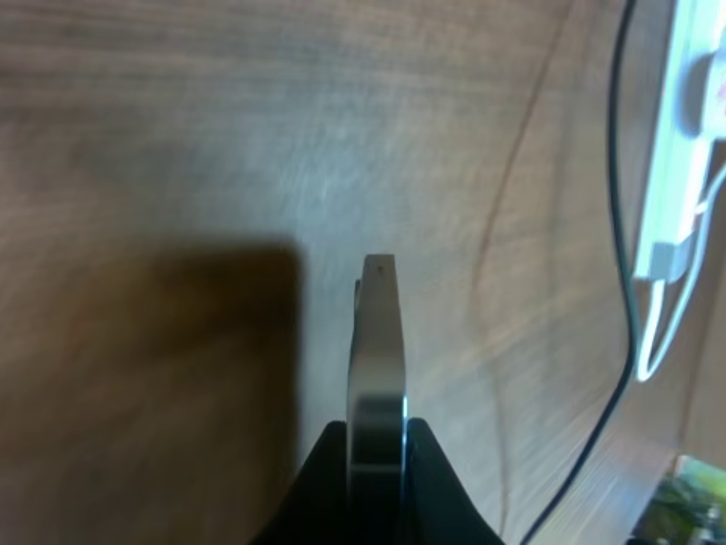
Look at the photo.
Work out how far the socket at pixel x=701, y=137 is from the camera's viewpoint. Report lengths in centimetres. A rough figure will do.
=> ~29 centimeters
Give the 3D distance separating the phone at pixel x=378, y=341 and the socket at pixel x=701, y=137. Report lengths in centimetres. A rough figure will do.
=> ~31 centimeters
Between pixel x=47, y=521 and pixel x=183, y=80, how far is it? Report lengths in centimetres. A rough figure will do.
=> ~9 centimeters
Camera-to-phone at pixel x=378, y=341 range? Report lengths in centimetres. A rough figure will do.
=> ~8 centimeters
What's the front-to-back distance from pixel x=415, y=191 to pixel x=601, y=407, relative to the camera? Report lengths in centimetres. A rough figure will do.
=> ~20 centimeters
